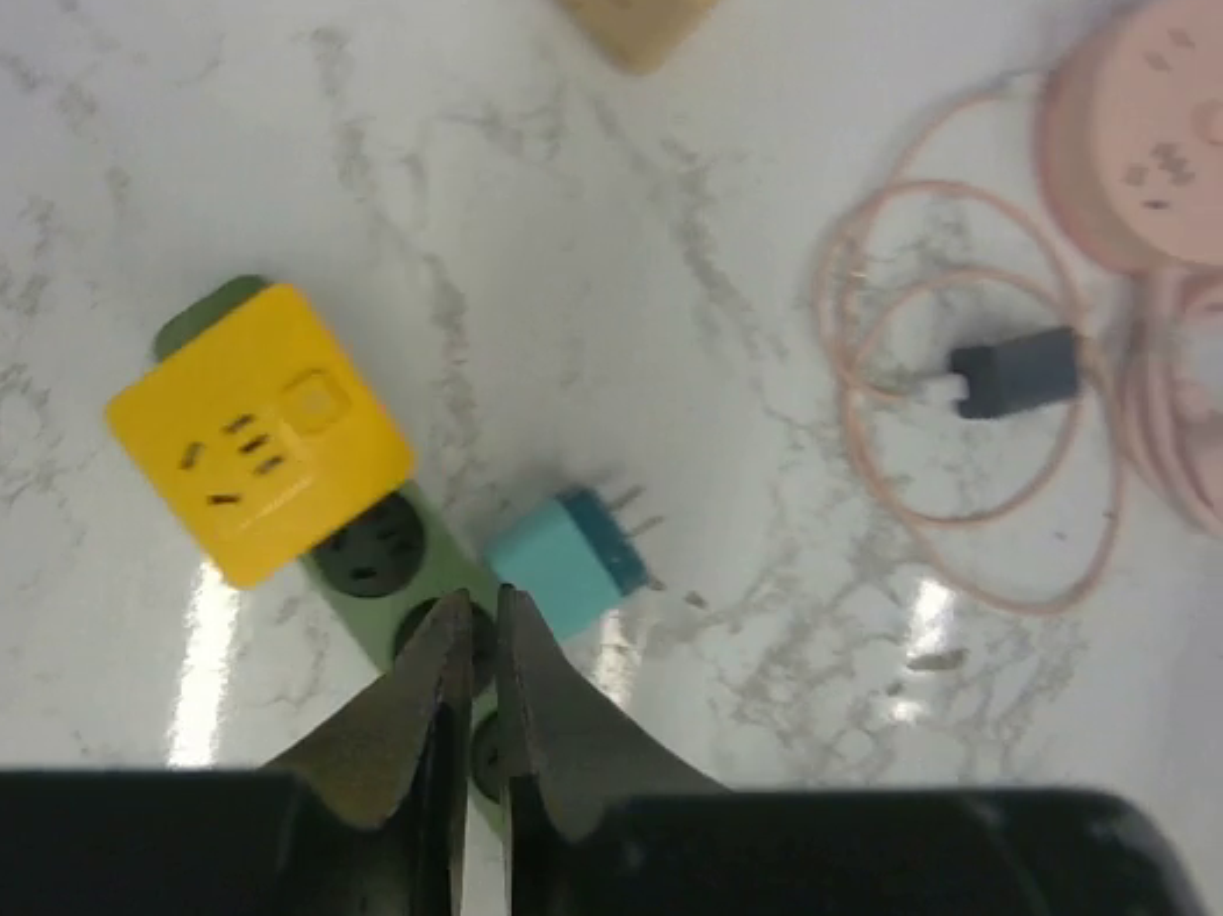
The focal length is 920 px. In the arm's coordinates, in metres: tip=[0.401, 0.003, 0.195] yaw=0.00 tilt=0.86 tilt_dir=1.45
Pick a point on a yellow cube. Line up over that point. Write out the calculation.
Yellow cube: at (254, 428)
Where the gripper would land: (424, 544)
Offset right in the picture: about -0.047 m
Offset up in the picture: about 0.034 m
Picture right, in the arm's axes = (cos(yaw), sin(yaw)) = (cos(0.00), sin(0.00)) = (1.000, 0.000)
Picture up, in the arm's axes = (-sin(yaw), cos(yaw)) = (0.000, 1.000)
Move = offset right * picture right + offset up * picture up = -0.047 * (1.000, 0.000) + 0.034 * (0.000, 1.000) = (-0.047, 0.034) m
Target = tip + move = (0.401, 0.003) + (-0.047, 0.034) = (0.354, 0.037) m
Distance to move = sqrt((-0.047)^2 + 0.034^2) = 0.058 m
Lined up to begin with (within 0.02 m)? 0.058 >= 0.02, so no
